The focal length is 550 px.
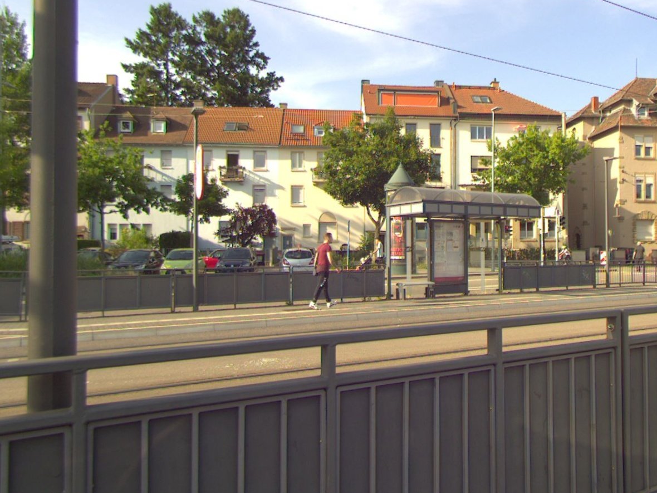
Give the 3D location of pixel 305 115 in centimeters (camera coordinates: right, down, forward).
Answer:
(-208, -1186, 5180)

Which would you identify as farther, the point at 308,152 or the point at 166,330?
the point at 308,152

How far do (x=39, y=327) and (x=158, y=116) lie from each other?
1680 inches

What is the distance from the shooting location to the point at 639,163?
160 feet

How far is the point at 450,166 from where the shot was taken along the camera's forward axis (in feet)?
159

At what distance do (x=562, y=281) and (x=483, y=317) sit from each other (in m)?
8.53

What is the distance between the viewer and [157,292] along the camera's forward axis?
13.0 meters

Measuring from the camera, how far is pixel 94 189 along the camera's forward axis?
26416mm

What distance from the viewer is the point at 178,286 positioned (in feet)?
43.1

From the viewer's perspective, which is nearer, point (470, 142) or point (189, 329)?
point (189, 329)

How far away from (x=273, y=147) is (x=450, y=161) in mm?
15828

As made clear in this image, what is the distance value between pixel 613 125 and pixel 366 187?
2716 cm

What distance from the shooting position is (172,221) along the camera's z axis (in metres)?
48.6

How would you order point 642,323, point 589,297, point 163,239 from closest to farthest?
1. point 642,323
2. point 589,297
3. point 163,239

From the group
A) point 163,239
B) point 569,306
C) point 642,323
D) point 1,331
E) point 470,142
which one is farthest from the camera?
point 470,142

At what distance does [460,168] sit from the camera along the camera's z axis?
4857cm

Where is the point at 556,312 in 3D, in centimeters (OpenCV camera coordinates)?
(508, 142, 1177)

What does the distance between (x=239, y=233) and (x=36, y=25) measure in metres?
41.3

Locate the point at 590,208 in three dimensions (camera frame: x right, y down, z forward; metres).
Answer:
(26.82, -3.70, 53.54)

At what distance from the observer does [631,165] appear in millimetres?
48605

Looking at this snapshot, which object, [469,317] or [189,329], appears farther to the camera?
[469,317]

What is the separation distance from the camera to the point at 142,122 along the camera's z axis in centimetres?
5019

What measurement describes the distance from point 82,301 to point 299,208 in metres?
36.7
